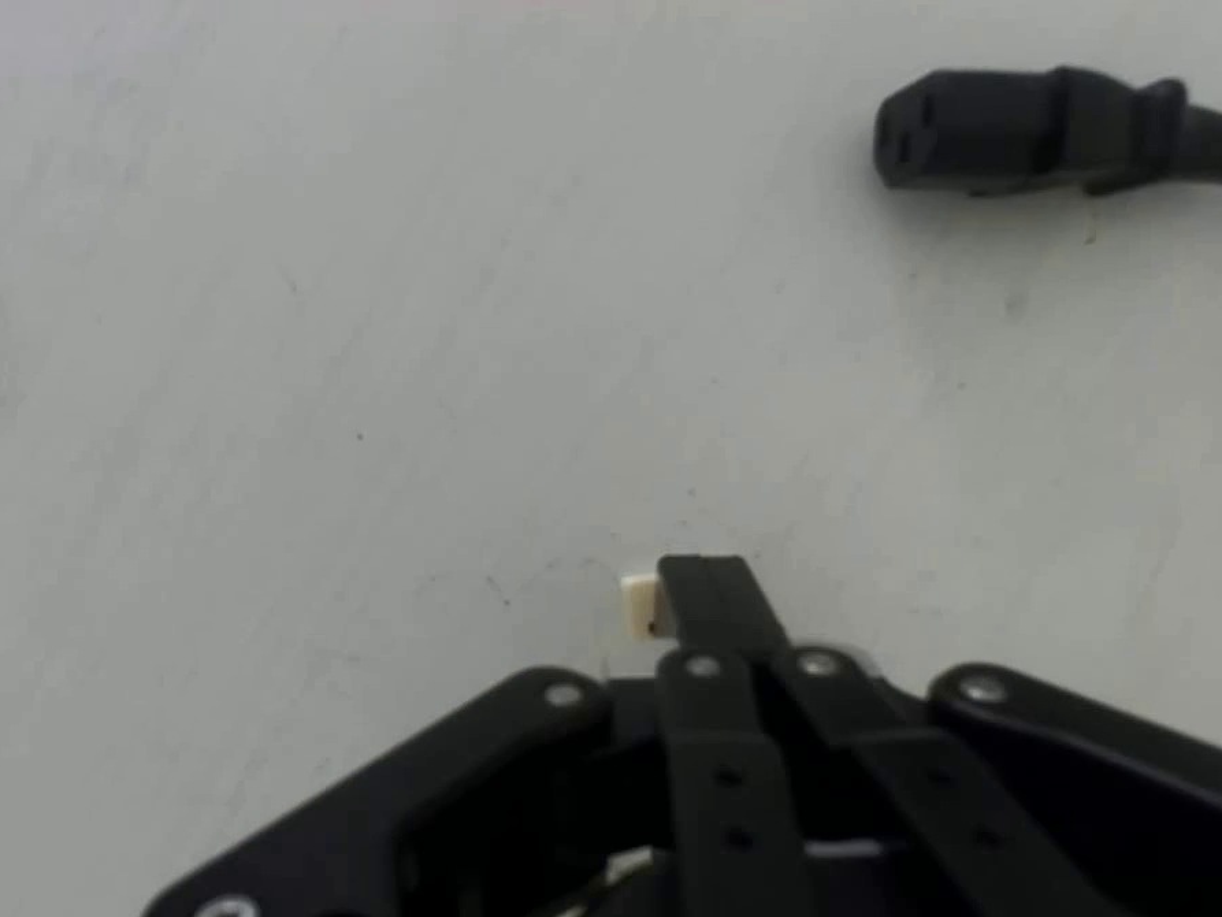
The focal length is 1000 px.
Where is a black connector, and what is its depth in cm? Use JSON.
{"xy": [981, 132], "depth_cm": 15.5}
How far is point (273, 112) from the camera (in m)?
0.172
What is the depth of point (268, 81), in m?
0.172
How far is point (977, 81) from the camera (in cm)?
15.3
